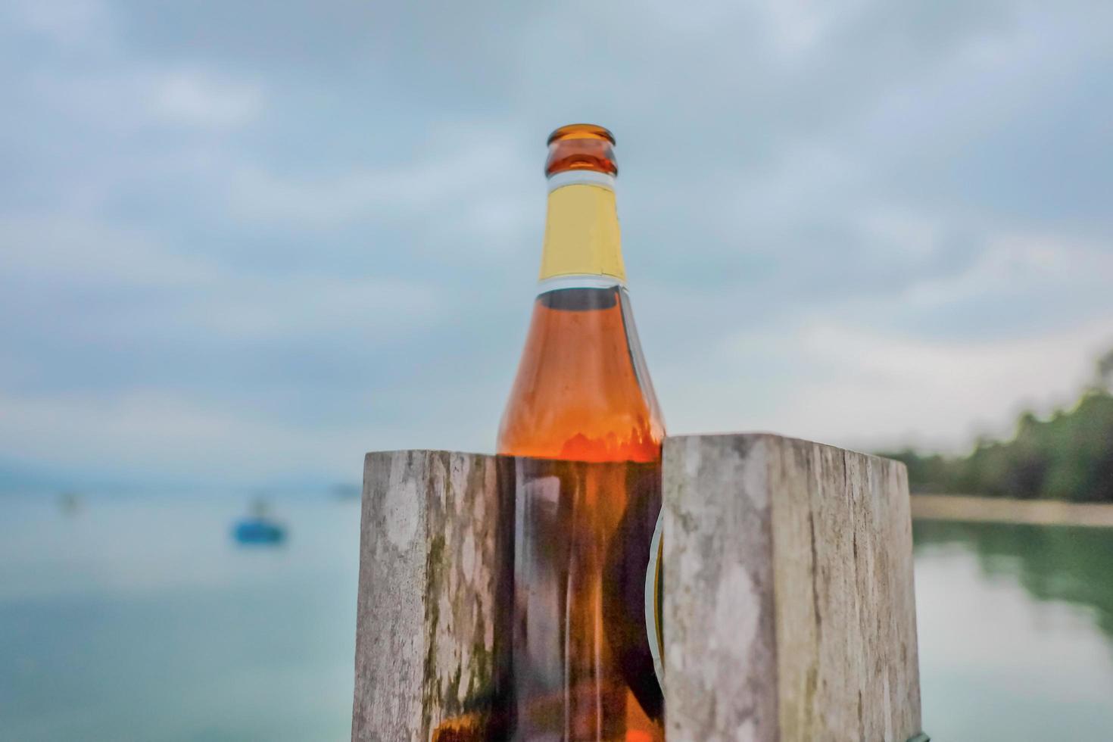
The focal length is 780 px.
**Question:** How far off is the surface at column 537, row 420 from whoever took this picture? (Unit: millimeters) Roughly is fine. Leave out the unit.
**Answer:** 310

**Question:** how far apart the bottle neck at column 582, row 229 and the surface at column 537, row 420
(Unit: millimeters) Roughly is fine. Leave out the unit.
**Answer:** 78

**Question:** Is the distance from the camera to the surface at column 696, row 477 smaller than the distance from the camera to the surface at column 566, row 522? (Y/N)
**Answer:** Y

**Question:** Looking at this photo, what's the depth of the bottle neck? (Unit: millimeters) Roughly is fine. Leave out the unit.
**Answer:** 312

**Question:** distance the surface at column 587, row 157 and the surface at column 566, row 522
(Unit: millimeters) Roughly is fine. Leave out the unit.
**Answer:** 145

**Question:** Can you tell how far the surface at column 587, row 157 is from the camera? (Unit: millimeters) Roughly is fine. Leave out the unit.
**Answer:** 313

